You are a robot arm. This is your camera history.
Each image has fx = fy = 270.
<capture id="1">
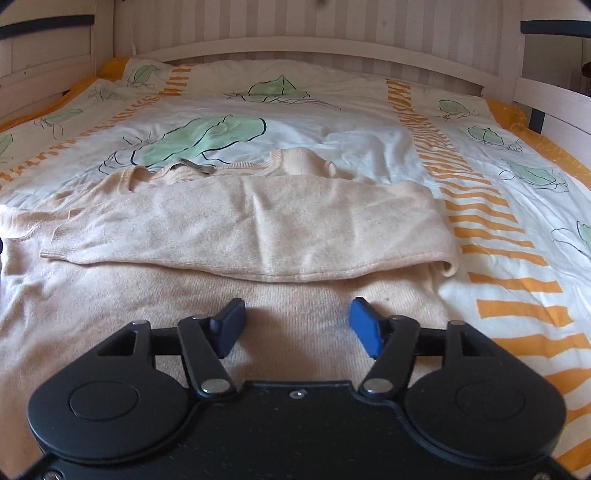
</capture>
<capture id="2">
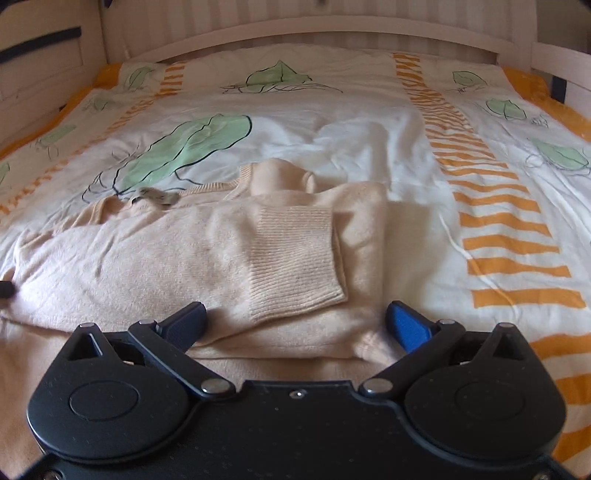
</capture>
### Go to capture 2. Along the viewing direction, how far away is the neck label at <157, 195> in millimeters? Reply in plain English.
About 240 mm from the camera.

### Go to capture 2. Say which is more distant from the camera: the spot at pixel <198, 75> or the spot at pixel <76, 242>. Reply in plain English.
It would be the spot at pixel <198, 75>.

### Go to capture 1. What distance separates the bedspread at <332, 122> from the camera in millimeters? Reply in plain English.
Roughly 516 mm.

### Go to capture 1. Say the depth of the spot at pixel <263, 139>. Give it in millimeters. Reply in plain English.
It's 406 mm away.

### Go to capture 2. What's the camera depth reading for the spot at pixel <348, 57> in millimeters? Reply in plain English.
The camera is 760 mm from the spot at pixel <348, 57>.

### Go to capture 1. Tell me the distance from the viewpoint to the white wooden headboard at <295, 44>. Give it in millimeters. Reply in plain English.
Looks like 893 mm.

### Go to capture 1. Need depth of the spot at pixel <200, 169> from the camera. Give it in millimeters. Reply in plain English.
Estimated at 278 mm.

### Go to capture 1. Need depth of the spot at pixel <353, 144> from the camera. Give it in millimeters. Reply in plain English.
About 388 mm.

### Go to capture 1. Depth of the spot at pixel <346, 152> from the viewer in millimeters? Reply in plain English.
Estimated at 348 mm.

